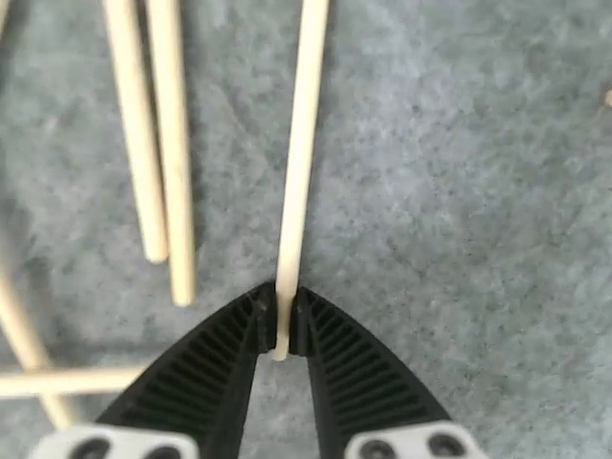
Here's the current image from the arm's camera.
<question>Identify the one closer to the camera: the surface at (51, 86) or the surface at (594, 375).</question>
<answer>surface at (51, 86)</answer>
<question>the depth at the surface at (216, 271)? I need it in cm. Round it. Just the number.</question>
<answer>12</answer>
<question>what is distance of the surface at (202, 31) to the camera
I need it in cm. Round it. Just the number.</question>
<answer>10</answer>
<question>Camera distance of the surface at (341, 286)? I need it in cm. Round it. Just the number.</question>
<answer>13</answer>
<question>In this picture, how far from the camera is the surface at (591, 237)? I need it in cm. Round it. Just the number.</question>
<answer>13</answer>
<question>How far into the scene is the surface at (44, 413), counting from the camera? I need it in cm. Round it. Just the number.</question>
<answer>12</answer>
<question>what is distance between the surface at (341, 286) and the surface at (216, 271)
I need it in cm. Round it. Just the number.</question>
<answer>4</answer>
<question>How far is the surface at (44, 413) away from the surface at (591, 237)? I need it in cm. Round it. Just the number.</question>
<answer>17</answer>
